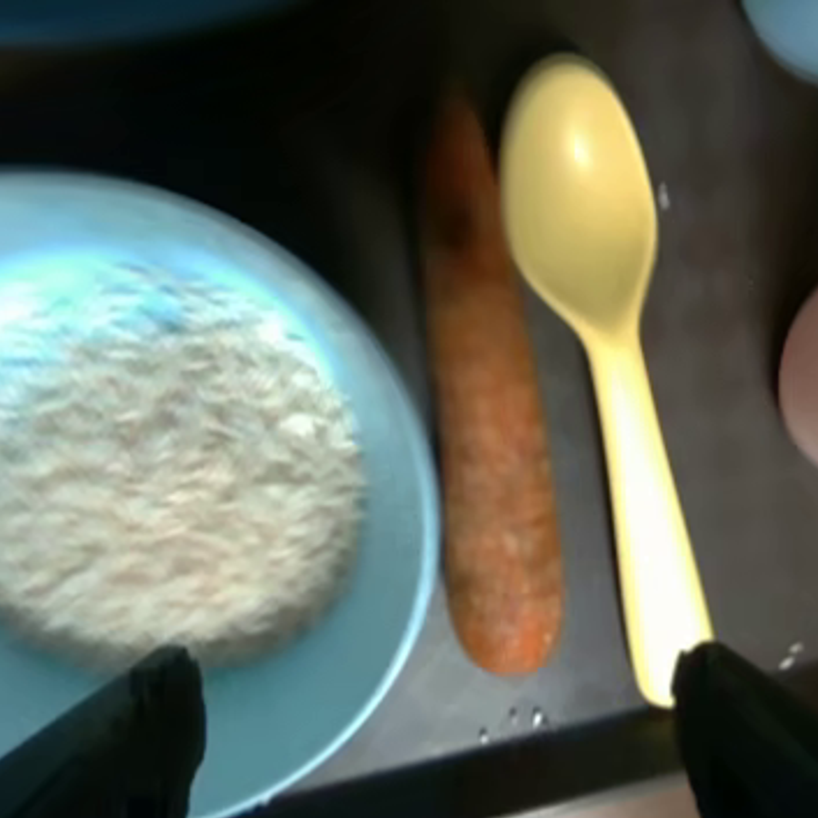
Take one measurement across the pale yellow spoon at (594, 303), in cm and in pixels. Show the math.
Actual size ≈ 16.0 cm
Edges: (553, 56), (662, 706)
Size in pixels = √((662 − 553)² + (706 − 56)²) = 659 px
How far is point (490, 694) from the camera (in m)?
0.20
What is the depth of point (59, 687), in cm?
16.5
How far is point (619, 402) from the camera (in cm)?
17.0
